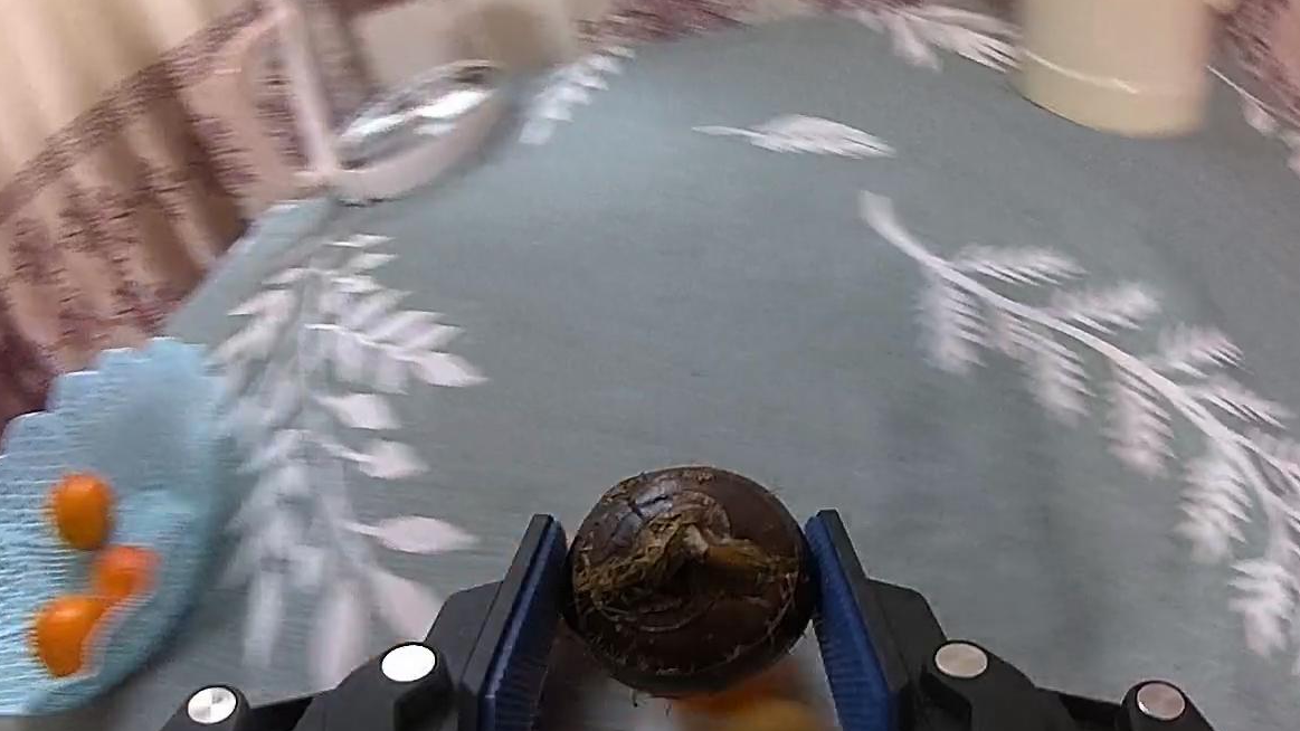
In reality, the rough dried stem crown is 40 mm wide.
